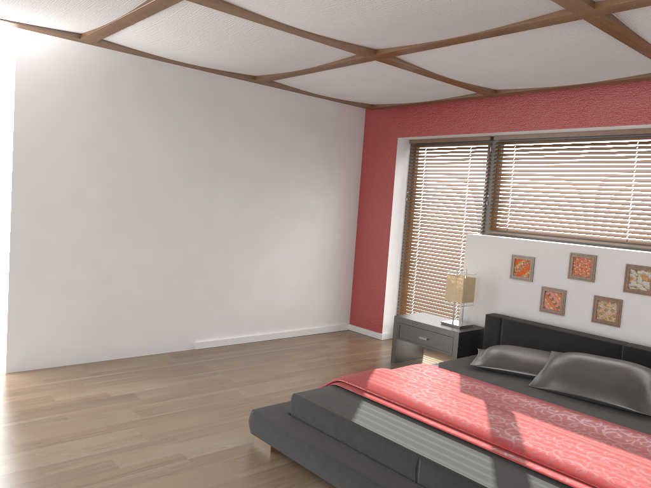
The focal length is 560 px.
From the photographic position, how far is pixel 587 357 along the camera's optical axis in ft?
11.6

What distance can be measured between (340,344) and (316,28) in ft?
10.8

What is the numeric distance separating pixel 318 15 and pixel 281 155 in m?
2.62

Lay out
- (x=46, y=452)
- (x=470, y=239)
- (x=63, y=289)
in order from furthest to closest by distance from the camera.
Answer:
1. (x=470, y=239)
2. (x=63, y=289)
3. (x=46, y=452)

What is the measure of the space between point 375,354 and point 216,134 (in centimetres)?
248

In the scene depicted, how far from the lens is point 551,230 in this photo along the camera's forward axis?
4.70 m

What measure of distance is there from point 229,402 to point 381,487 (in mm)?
1620

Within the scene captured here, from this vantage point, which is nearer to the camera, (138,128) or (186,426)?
(186,426)

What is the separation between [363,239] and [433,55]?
9.18 feet

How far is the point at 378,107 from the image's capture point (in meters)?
5.58

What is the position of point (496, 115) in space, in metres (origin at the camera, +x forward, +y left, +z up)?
(4.90, -1.49, 1.11)

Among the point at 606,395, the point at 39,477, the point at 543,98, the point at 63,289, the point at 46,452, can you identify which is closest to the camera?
the point at 39,477

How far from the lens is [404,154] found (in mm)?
5857

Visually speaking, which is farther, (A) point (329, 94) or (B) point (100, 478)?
(A) point (329, 94)

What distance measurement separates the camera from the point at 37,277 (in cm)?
413

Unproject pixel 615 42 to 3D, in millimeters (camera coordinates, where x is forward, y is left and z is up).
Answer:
(3066, -1578, 1098)

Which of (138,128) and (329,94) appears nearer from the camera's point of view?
(138,128)

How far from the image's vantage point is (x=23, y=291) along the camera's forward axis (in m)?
4.08

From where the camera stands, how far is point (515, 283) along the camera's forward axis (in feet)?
15.3

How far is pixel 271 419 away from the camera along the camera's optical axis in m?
3.08

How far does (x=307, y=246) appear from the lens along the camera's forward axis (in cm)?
577

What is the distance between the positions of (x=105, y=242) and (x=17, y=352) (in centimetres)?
101

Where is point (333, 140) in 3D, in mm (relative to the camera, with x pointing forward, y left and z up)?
(5859, -83, 1074)
